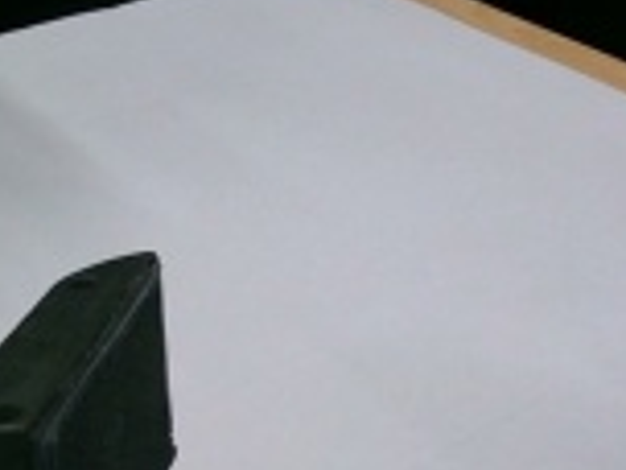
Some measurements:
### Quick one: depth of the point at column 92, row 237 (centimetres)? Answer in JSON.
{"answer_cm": 42.7}

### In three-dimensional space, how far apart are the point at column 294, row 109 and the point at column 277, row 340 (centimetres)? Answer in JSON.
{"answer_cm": 20.3}

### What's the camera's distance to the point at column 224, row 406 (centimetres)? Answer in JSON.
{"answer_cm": 33.6}

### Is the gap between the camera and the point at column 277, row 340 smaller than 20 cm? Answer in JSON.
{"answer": false}

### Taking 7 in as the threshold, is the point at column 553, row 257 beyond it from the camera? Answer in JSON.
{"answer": true}

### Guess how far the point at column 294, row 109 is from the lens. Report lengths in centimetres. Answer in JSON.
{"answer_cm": 53.2}

